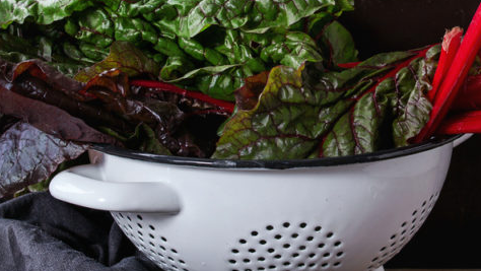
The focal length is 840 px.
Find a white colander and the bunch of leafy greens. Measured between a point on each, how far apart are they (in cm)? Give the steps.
White colander: at (266, 214), depth ≈ 52.0 cm
Bunch of leafy greens: at (120, 36), depth ≈ 59.9 cm
Difference in the image plane ≈ 15.6 cm
Depth difference = 59.9 − 52.0 = 7.9 cm
Distance = √(difference in the image plane² + depth difference²) = √(15.6² + 7.9²) = 17.5 cm
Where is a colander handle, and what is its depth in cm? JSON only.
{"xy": [113, 192], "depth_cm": 51.5}
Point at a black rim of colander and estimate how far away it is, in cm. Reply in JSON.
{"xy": [278, 162], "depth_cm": 49.7}
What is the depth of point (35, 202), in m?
0.67
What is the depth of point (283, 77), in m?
0.52
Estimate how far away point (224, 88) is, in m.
0.59
